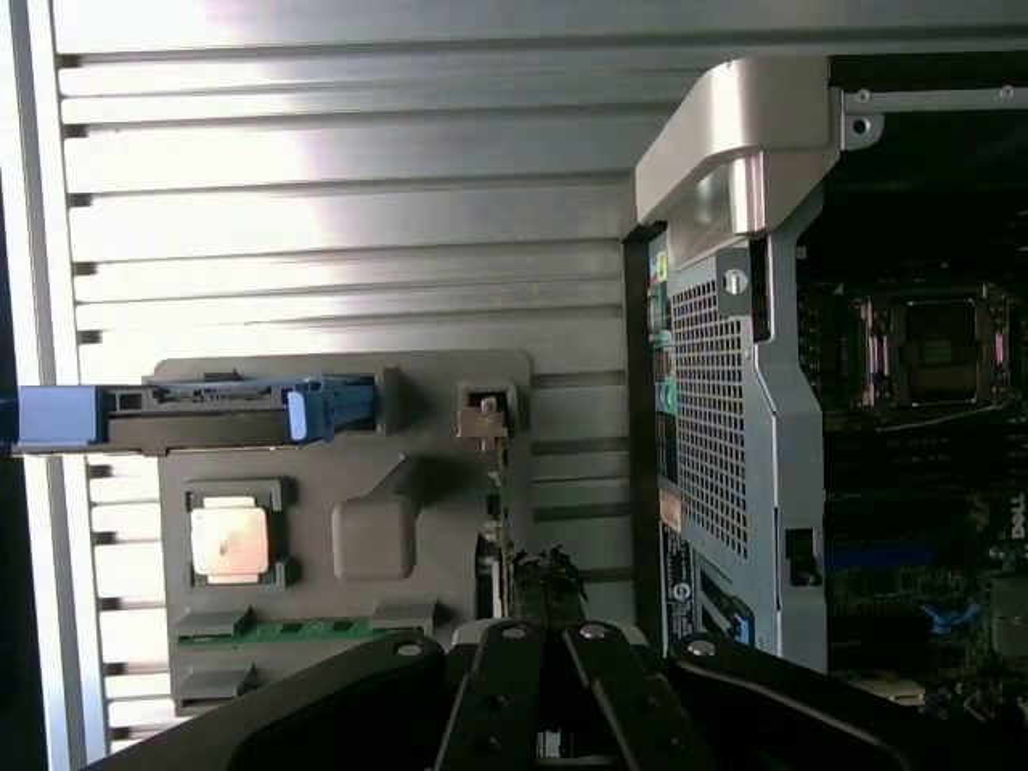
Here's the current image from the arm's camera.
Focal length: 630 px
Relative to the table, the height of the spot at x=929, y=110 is 16cm.
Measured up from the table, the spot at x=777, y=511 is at 17cm.
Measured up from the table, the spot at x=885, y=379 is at 2cm.
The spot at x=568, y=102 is 0cm above the table.
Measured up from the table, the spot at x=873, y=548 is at 2cm.
